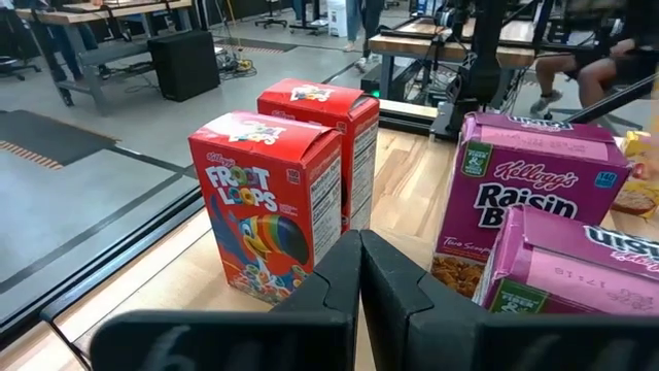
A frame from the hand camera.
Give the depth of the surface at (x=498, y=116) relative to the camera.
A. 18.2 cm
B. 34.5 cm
A. 18.2 cm
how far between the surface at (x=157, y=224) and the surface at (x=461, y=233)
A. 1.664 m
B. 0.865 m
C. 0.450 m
C. 0.450 m
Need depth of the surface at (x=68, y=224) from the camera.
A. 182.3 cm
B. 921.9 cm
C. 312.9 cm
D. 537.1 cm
A. 182.3 cm
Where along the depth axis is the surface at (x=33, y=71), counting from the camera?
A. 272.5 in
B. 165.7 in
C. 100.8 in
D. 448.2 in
B. 165.7 in
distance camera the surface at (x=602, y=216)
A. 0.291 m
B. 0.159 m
B. 0.159 m
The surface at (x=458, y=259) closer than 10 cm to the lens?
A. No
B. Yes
A. No
